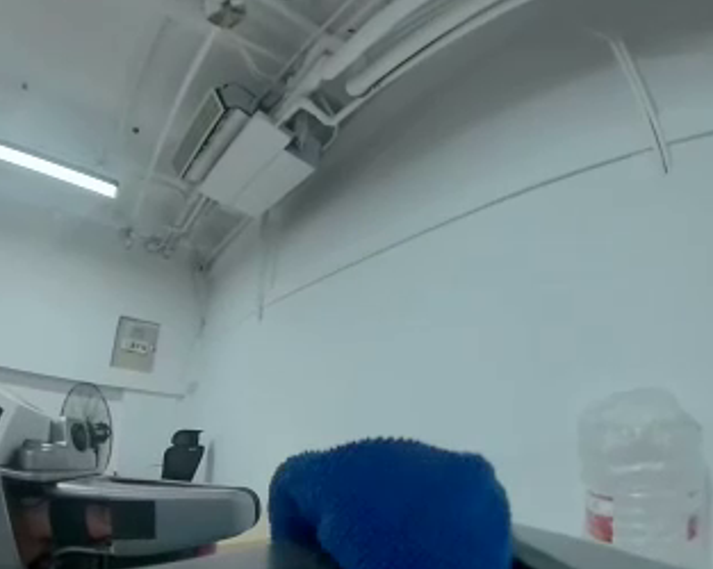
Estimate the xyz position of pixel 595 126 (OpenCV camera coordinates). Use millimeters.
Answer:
(773, -581, 981)

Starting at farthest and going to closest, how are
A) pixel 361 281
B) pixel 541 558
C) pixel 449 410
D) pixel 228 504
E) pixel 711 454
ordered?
pixel 361 281 → pixel 449 410 → pixel 711 454 → pixel 228 504 → pixel 541 558

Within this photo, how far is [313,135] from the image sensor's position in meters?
2.18

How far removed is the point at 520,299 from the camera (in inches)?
39.16

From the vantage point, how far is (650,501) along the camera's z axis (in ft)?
1.22

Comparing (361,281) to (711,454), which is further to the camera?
(361,281)

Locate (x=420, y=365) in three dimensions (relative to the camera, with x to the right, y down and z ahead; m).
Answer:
(0.231, 0.297, 1.234)

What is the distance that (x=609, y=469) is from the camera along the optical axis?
17.92 inches

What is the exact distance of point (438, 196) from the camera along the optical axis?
146.0 cm

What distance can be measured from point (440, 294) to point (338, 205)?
1083mm

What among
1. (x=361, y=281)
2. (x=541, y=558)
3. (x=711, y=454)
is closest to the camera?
(x=541, y=558)

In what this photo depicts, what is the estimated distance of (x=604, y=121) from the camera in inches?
37.72

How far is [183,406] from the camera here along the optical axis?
3577 millimetres

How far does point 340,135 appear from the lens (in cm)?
228.0

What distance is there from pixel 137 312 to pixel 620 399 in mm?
4152

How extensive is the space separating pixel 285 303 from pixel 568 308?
1766mm

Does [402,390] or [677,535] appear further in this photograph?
[402,390]

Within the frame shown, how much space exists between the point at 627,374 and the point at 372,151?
1.80 metres

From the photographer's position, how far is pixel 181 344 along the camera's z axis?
3.71 meters

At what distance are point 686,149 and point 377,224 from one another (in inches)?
52.14

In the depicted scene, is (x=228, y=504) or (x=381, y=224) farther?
(x=381, y=224)

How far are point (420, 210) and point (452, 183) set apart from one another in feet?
0.60

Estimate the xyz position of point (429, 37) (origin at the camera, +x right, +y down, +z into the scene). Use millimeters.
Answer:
(239, -982, 1242)
